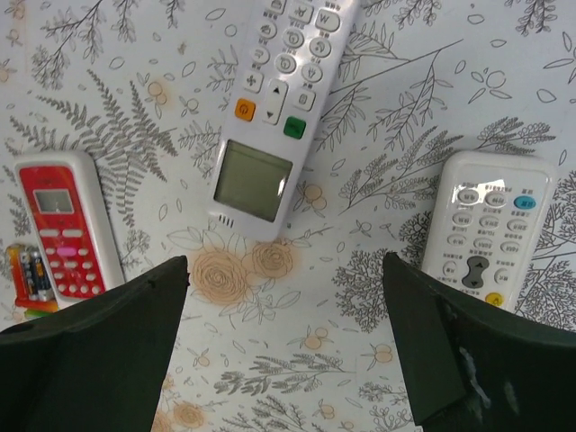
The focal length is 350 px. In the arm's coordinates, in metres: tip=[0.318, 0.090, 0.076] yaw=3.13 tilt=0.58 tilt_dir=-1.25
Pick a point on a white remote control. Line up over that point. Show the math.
White remote control: pixel (495, 197)
Going straight down, the gripper lands at: (310, 216)
Gap right in the picture ≈ 0.091 m
Gap up in the picture ≈ 0.023 m
Picture right, in the arm's axes = (cos(yaw), sin(yaw)) = (cos(3.13), sin(3.13)) = (-1.000, 0.012)
Picture up, in the arm's axes = (-sin(yaw), cos(yaw)) = (-0.012, -1.000)
Move = gap right × picture right + gap up × picture up = 0.091 × (-1.000, 0.012) + 0.023 × (-0.012, -1.000) = (-0.091, -0.022) m
Goal = tip + move = (0.318, 0.090) + (-0.091, -0.022) = (0.227, 0.068) m
Length of the move = √((-0.091)² + (-0.022)²) = 0.094 m
Lined up already (within 0.02 m)? 0.094 ≥ 0.02, so no
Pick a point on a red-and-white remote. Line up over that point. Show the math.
Red-and-white remote: pixel (58, 182)
Going straight down, the gripper lands at: (310, 216)
Gap right in the picture ≈ -0.157 m
Gap up in the picture ≈ 0.018 m
Picture right, in the arm's axes = (cos(yaw), sin(yaw)) = (cos(3.13), sin(3.13)) = (-1.000, 0.012)
Picture up, in the arm's axes = (-sin(yaw), cos(yaw)) = (-0.012, -1.000)
Move = gap right × picture right + gap up × picture up = -0.157 × (-1.000, 0.012) + 0.018 × (-0.012, -1.000) = (0.157, -0.020) m
Goal = tip + move = (0.318, 0.090) + (0.157, -0.020) = (0.475, 0.070) m
Length of the move = √(0.157² + (-0.020)²) = 0.158 m
Lined up already (within 0.02 m)? 0.158 ≥ 0.02, so no
